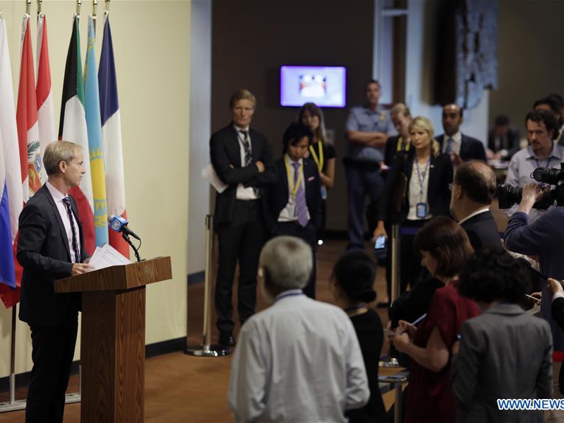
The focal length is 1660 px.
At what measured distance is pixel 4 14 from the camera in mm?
9196

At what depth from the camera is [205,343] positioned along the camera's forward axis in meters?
11.5

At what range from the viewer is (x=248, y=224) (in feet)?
38.7

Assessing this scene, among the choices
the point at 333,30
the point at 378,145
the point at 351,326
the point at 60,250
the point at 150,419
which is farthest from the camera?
the point at 333,30

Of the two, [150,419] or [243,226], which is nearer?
[150,419]

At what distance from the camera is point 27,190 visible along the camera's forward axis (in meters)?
8.93

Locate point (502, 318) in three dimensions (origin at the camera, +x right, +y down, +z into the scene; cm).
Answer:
(68, 33, 509)

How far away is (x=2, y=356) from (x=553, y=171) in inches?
144

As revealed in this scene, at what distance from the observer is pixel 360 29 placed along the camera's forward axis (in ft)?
69.2

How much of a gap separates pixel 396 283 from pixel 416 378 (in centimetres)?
596

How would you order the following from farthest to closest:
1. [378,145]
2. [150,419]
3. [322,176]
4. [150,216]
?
1. [378,145]
2. [322,176]
3. [150,216]
4. [150,419]

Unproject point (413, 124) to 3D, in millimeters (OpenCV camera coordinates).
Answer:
(922, -610, 11627)

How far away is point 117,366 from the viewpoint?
23.8 ft

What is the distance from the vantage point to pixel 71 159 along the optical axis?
24.5ft

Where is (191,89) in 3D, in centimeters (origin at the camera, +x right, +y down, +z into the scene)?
(-82, -110, 1495)

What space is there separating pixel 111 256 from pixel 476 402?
279 centimetres

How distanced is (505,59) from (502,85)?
0.49 metres

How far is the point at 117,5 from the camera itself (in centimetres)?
1048

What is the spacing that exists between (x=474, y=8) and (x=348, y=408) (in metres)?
19.1

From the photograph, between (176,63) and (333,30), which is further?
(333,30)

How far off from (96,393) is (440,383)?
2245mm

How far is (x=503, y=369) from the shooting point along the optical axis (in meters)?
5.05

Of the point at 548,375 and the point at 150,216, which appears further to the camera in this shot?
the point at 150,216
